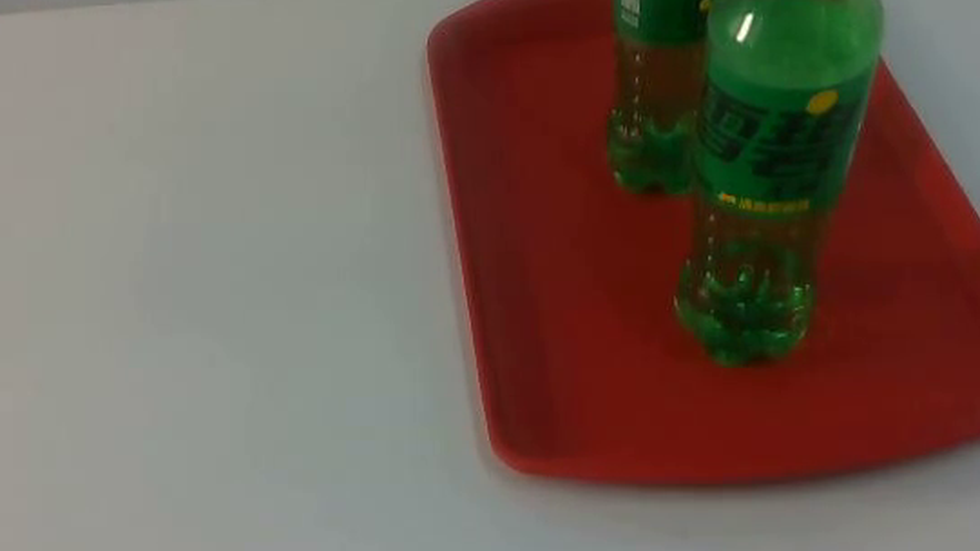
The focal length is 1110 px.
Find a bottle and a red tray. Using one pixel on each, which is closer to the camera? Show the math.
Bottle: pixel (794, 28), depth ≈ 38.5 cm
Red tray: pixel (928, 354), depth ≈ 51.0 cm
Comparison: 38.5 < 51.0
Answer: bottle
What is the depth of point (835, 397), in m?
0.495
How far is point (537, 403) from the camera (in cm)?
49.9
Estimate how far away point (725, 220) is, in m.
0.453
